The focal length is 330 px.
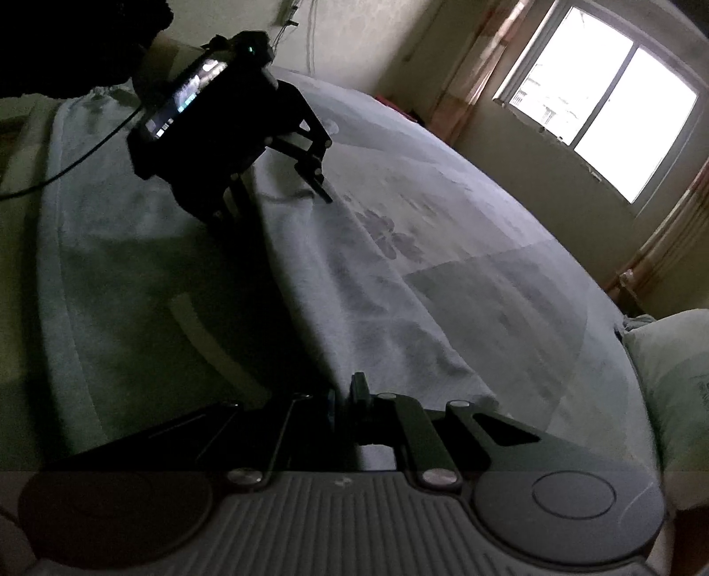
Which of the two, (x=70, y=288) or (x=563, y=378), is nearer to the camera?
(x=70, y=288)

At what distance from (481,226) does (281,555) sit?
0.722 meters

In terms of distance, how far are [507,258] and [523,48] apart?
2.623m

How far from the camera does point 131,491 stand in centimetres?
4.7

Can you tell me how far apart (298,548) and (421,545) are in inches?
0.76

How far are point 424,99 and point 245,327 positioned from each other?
2.978m

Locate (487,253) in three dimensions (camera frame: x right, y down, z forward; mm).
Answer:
(255, -98, 560)

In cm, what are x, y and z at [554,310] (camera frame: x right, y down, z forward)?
(40.4, 0.7, 55.7)

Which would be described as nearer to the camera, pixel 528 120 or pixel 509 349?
pixel 509 349

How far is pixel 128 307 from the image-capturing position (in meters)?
0.193

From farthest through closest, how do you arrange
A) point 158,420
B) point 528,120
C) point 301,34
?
1. point 528,120
2. point 301,34
3. point 158,420

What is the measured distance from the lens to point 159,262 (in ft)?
0.755

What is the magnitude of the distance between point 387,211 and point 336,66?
225.8 cm

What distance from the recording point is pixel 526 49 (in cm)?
183.8

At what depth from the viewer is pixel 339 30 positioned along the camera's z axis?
1.743 metres

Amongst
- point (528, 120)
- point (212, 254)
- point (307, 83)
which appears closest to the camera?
point (212, 254)

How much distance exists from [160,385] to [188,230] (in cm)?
15.4

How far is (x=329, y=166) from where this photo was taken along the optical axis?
1.665 ft

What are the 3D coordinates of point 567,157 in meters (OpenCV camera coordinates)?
(1.628, -1.105, 1.873)

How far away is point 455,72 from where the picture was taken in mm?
2169

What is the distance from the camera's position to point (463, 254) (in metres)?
0.501

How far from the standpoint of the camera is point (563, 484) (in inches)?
1.95
